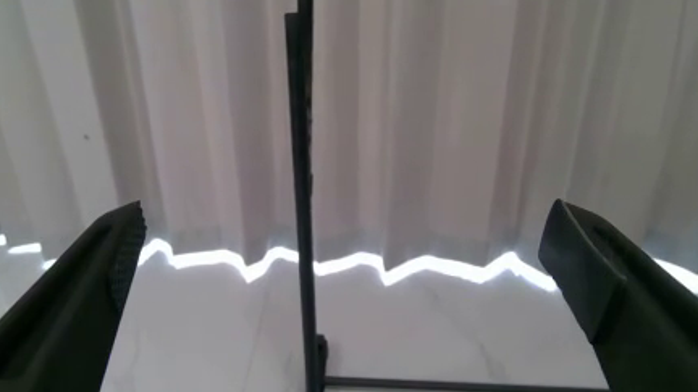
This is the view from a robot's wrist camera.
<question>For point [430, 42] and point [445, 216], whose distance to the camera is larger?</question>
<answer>point [445, 216]</answer>
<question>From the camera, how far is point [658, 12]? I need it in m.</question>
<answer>1.24</answer>
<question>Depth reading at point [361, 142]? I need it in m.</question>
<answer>1.39</answer>
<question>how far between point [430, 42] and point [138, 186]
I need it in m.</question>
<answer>0.85</answer>
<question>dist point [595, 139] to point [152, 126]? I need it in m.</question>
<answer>1.12</answer>
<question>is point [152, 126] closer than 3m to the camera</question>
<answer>yes</answer>
